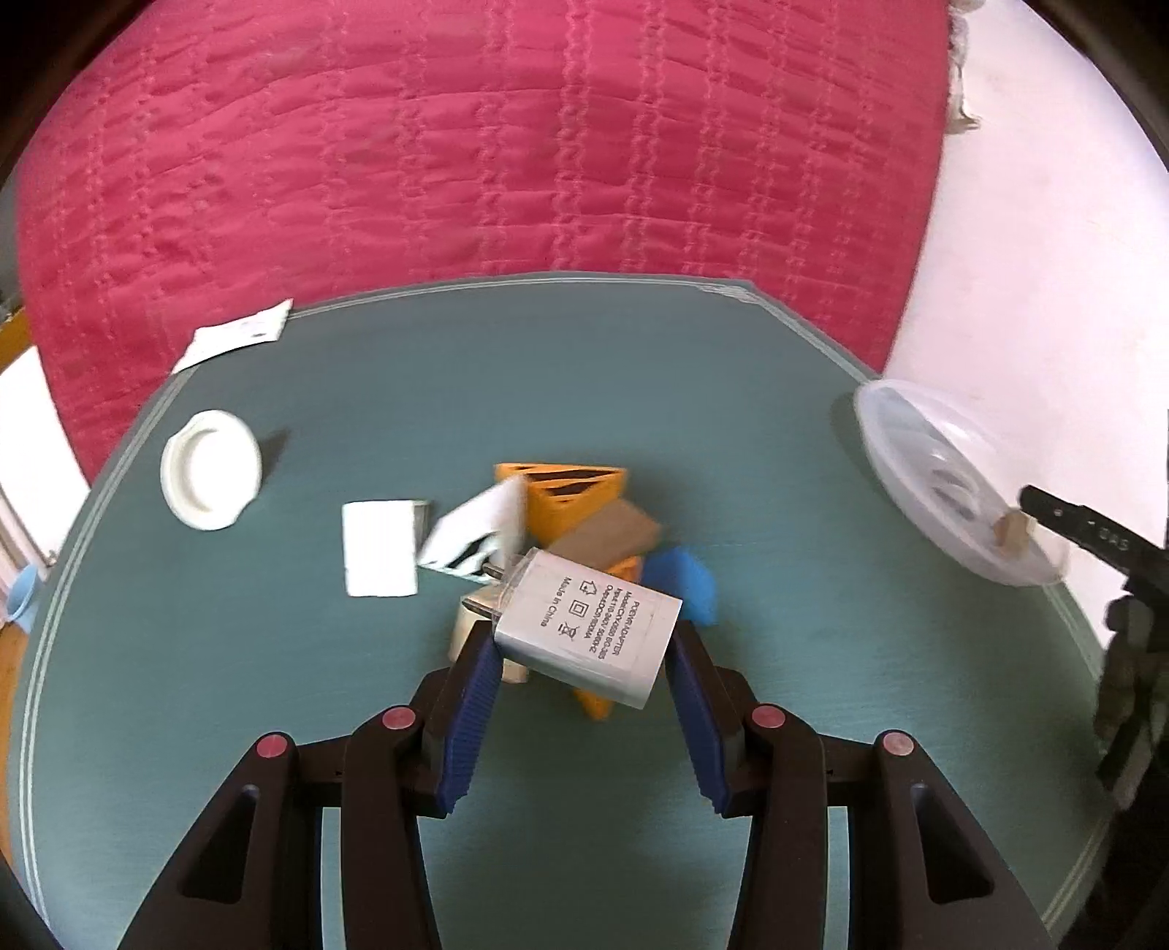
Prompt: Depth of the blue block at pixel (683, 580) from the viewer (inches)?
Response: Approximately 7.0 inches.

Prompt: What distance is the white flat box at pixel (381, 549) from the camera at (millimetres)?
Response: Estimated at 177 millimetres.

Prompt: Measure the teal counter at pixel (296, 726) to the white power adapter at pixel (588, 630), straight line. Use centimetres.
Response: Roughly 12.7 centimetres in a straight line.

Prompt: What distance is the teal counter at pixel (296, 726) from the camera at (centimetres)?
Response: Approximately 13.2 centimetres.

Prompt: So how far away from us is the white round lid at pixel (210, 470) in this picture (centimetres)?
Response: Roughly 18.8 centimetres from the viewpoint.

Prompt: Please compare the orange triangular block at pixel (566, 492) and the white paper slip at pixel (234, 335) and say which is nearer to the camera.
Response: The orange triangular block is closest.

